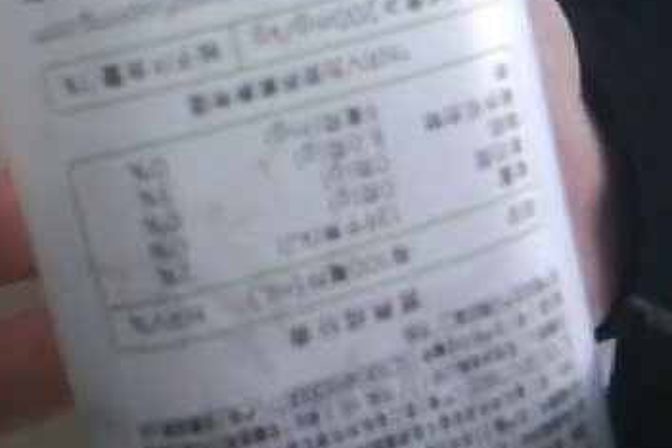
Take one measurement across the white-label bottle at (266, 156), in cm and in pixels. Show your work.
Actual size ≈ 5.1 cm
Edge pixels: (23, 203), (544, 104)
Size in the image = √((544 - 23)² + (203 - 104)²) = 530 px
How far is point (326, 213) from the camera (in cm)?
8.3
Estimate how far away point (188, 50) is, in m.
0.08
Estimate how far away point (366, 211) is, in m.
0.08
